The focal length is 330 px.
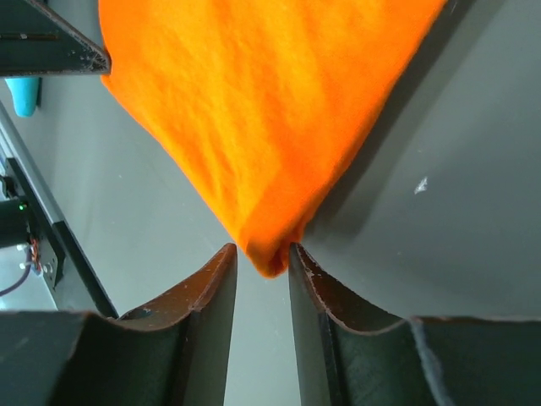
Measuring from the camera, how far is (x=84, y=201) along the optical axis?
342 mm

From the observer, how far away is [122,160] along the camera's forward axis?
269 millimetres

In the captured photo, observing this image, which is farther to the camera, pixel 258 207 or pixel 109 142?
pixel 109 142

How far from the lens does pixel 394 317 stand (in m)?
0.07

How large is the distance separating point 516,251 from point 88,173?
0.34 metres

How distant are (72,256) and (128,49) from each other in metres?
0.30

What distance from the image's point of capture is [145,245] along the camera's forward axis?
27.0 centimetres

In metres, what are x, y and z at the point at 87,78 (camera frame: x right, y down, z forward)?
(-0.158, -0.110, 0.283)

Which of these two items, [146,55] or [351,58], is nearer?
[351,58]

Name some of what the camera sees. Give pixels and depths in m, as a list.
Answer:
- shirt [270,127]: 0.142 m

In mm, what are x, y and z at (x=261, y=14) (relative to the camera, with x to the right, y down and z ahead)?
(-4, -79, 137)

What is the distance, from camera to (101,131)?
28.5 cm

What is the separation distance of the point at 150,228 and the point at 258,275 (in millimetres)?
114

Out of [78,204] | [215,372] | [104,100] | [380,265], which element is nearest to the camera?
[215,372]

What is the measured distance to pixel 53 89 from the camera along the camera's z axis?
33.7 centimetres

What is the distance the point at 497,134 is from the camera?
0.10 m

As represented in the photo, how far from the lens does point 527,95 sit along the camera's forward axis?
98 mm

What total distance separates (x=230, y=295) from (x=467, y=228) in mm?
87
